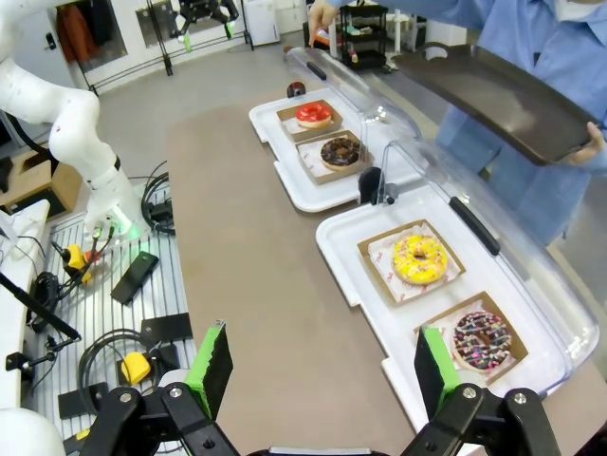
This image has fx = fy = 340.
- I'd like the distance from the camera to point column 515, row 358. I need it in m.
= 0.421
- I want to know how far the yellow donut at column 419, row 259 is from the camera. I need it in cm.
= 54.7
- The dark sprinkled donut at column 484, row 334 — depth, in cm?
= 44.2
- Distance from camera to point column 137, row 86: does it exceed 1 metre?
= Yes.
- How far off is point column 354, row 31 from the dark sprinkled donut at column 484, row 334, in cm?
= 294.7
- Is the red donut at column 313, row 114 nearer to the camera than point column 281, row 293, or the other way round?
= point column 281, row 293
